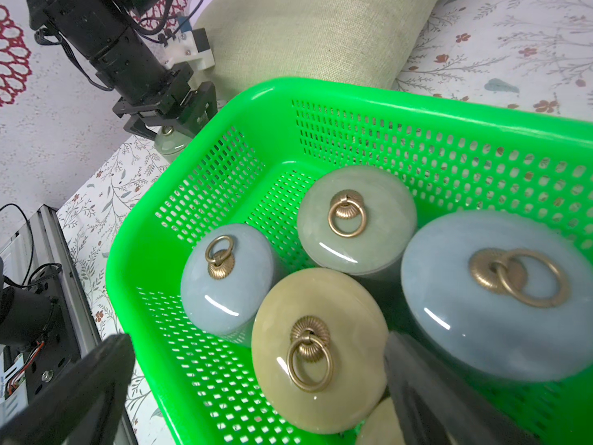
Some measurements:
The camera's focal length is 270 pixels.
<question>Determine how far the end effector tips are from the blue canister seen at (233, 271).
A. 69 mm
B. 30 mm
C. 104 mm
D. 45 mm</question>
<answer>C</answer>
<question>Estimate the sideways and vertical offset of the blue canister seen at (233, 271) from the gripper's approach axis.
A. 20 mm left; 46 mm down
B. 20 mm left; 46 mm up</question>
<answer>A</answer>
